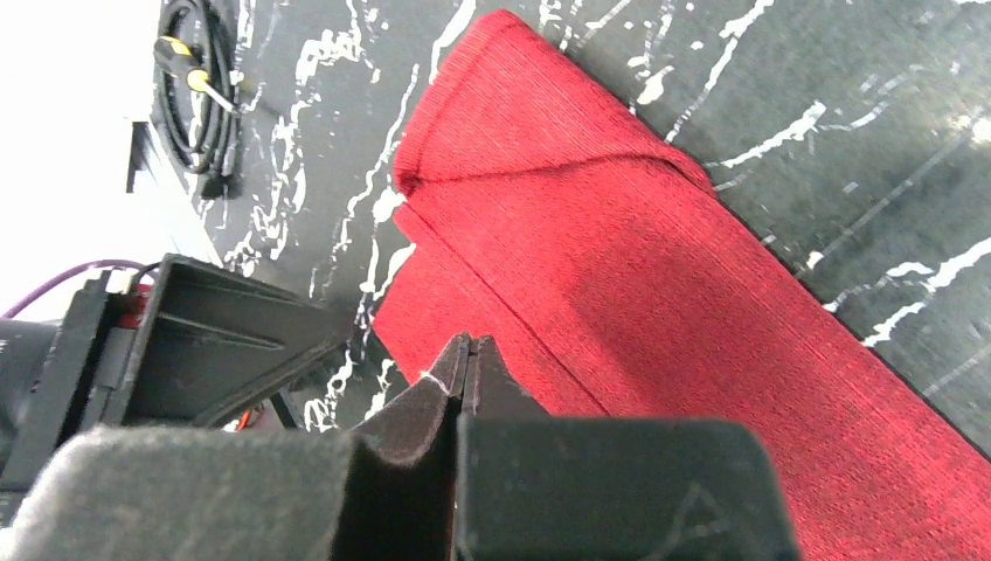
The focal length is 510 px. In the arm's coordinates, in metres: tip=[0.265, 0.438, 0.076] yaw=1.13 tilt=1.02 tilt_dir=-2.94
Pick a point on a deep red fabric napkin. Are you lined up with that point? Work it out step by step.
Deep red fabric napkin: at (587, 257)
Spot straight below the gripper: (559, 323)
Gap right in the picture ≈ 0.012 m
Gap up in the picture ≈ 0.023 m
Picture right, in the arm's axes = (cos(yaw), sin(yaw)) = (cos(1.13), sin(1.13)) = (0.427, 0.904)
Picture up, in the arm's axes = (-sin(yaw), cos(yaw)) = (-0.904, 0.427)
Move = gap right · picture right + gap up · picture up = 0.012 · (0.427, 0.904) + 0.023 · (-0.904, 0.427) = (-0.016, 0.021) m
Target = tip + move = (0.265, 0.438) + (-0.016, 0.021) = (0.249, 0.459) m
Distance to move = √((-0.016)² + 0.021²) = 0.026 m
Lined up (within 0.02 m)? 0.026 ≥ 0.02, so no
